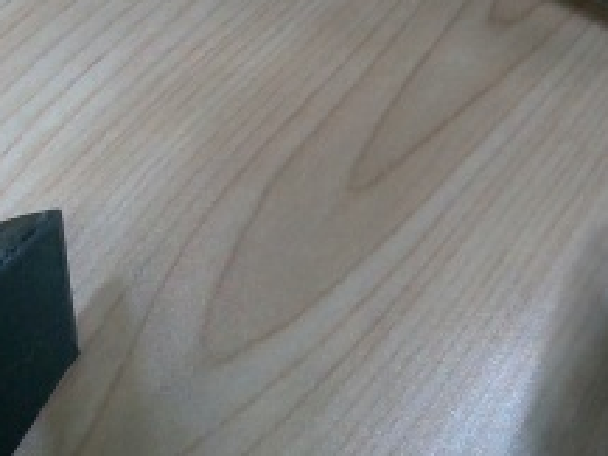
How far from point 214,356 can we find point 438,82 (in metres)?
0.068

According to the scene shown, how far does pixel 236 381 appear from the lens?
95mm

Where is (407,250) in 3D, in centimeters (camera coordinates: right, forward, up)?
(1.8, 10.5, -0.4)

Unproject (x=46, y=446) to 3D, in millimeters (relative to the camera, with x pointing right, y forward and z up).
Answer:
(-39, 90, -33)

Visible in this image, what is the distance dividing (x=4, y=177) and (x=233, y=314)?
0.050 m

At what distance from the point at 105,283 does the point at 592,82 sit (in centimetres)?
10.0

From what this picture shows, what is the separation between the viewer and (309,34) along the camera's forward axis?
0.124 m

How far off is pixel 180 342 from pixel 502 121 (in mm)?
72

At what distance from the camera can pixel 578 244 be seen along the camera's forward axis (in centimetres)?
10.6

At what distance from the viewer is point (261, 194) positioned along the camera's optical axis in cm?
10.8

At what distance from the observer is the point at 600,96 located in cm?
11.9

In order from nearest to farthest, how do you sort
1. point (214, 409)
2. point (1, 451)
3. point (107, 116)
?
point (1, 451), point (214, 409), point (107, 116)

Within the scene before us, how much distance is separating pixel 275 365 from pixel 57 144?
5.8 cm

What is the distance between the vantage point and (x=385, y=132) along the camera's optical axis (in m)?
0.114

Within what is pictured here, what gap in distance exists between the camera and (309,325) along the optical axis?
99 millimetres

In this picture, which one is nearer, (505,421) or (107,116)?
(505,421)

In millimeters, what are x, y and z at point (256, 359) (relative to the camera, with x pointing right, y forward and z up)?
(-8, 96, -21)

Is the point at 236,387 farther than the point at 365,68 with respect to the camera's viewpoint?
No

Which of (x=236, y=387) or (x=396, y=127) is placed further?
(x=396, y=127)

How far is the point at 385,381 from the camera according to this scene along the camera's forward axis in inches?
3.75

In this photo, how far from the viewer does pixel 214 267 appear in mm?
102

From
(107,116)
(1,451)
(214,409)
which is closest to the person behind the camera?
(1,451)

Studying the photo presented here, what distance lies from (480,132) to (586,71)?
28 millimetres
